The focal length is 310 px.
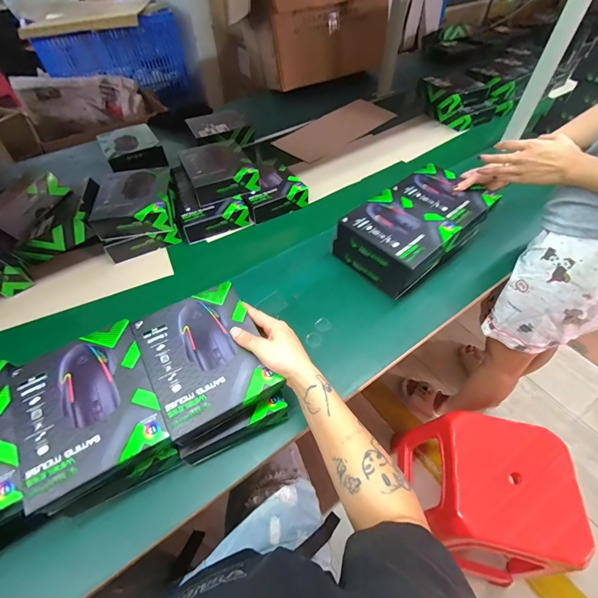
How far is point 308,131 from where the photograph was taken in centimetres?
106.4

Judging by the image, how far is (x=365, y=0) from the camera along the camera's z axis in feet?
3.631

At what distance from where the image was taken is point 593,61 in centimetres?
83.9

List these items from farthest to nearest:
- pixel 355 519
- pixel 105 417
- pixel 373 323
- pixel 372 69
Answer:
pixel 372 69, pixel 373 323, pixel 105 417, pixel 355 519

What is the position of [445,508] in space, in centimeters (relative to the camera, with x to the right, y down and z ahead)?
(32.8, 46.9, 70.1)

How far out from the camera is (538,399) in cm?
123.5

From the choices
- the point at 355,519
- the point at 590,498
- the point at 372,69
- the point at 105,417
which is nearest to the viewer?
the point at 355,519

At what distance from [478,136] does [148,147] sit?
105.5 centimetres

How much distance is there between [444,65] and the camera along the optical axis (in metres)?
1.514

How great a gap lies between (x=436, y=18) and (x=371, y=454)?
90.10 inches

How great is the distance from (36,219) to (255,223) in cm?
48.4

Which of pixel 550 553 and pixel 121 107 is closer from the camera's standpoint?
pixel 550 553

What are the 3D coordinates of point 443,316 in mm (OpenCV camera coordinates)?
(278, 35, 601)

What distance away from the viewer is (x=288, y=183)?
0.805 m

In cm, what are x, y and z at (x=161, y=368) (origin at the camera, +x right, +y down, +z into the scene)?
(-18.4, 9.3, 42.0)

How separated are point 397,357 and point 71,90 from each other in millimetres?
1725

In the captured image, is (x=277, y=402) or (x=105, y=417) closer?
(x=105, y=417)

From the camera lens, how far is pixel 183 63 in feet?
5.391

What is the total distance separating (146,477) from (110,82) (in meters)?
1.673

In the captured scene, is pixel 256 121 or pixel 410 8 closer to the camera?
pixel 256 121

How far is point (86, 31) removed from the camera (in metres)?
1.303

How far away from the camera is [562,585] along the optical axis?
0.900 m

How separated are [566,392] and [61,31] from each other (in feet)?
8.217
